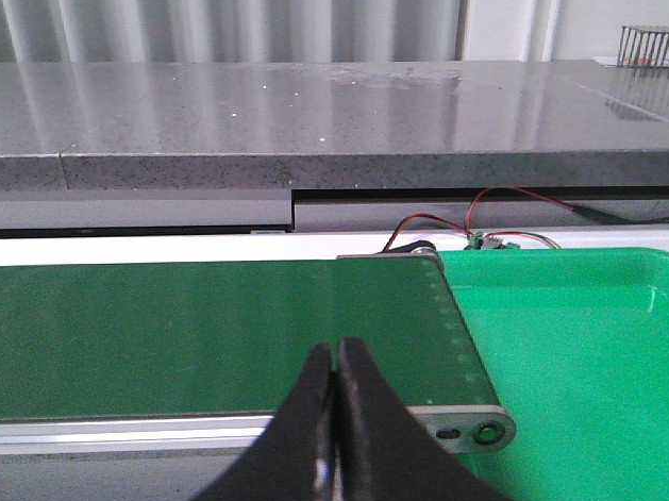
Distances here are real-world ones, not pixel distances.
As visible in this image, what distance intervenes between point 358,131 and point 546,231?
23.5 centimetres

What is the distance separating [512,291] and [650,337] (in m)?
0.11

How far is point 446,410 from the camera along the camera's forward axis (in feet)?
0.84

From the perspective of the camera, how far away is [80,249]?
54.2 cm

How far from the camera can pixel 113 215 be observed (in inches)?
22.09

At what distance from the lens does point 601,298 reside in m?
0.46

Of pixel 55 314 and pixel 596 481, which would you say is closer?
pixel 596 481

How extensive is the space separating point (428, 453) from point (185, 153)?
48.8 centimetres

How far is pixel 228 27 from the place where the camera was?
98.6 cm

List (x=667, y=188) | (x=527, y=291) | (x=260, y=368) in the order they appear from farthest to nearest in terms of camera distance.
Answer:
(x=667, y=188) → (x=527, y=291) → (x=260, y=368)

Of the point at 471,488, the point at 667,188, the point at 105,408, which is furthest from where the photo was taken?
the point at 667,188

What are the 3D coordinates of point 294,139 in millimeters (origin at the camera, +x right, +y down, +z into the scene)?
(-44, -119, 563)

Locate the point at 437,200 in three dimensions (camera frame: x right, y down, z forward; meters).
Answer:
(0.112, -0.055, 0.571)

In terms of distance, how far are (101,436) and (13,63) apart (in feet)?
3.25

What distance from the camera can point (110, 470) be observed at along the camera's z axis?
0.27m

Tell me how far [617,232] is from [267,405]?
47.3 cm

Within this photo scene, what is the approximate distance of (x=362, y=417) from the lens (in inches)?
3.22

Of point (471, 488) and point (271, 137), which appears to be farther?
point (271, 137)

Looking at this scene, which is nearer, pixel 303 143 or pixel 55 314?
pixel 55 314

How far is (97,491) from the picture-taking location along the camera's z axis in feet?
0.91

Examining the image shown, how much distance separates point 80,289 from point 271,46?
0.77m

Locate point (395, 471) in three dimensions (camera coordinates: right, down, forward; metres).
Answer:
(0.008, 0.028, 0.067)

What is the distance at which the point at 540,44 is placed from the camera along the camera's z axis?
3.394 ft
